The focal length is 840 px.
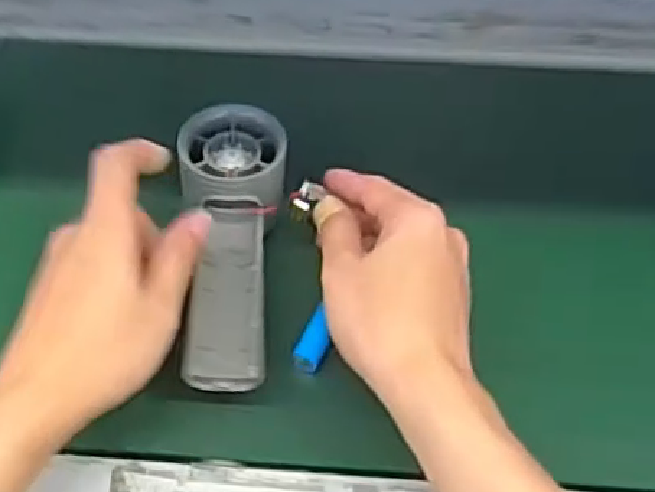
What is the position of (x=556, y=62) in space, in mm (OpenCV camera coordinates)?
(153, -124, 607)

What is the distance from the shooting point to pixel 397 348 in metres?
0.347

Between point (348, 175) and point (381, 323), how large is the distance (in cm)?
10.8

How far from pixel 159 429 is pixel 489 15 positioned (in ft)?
1.229

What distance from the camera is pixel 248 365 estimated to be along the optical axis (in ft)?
1.265

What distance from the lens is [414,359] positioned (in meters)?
0.342

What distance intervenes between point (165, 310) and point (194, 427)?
85 mm

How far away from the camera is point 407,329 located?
34.8 cm

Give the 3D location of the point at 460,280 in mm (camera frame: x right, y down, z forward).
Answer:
(58, 16, 382)

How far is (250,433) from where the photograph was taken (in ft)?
1.398

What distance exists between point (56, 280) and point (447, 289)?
0.550ft

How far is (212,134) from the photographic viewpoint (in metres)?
0.454

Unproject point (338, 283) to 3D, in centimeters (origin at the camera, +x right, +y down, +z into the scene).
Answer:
(0.4, 1.7, 38.2)

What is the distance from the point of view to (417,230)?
38.0cm

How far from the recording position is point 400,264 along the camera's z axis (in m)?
0.366

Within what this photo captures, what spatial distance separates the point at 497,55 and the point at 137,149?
311 millimetres

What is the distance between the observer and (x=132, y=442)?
0.404 metres
